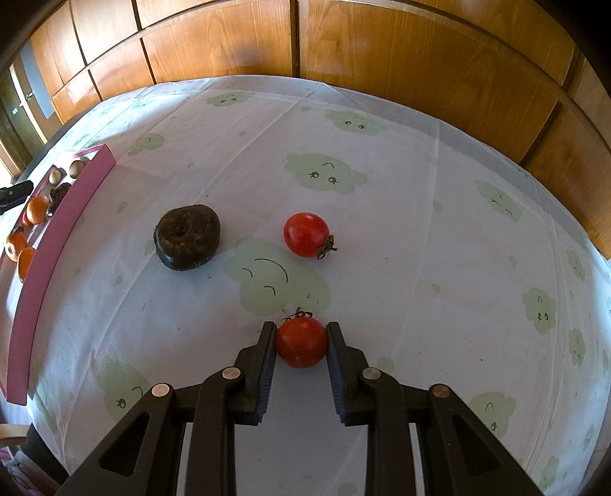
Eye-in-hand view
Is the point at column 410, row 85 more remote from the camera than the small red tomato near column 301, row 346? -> yes
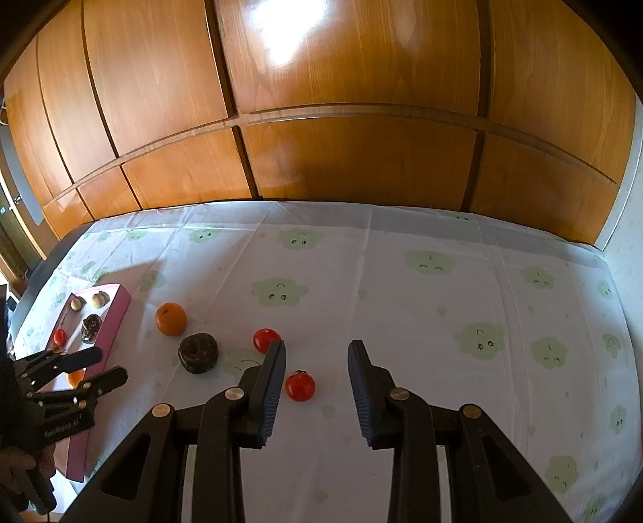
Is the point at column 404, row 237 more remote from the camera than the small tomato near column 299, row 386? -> yes
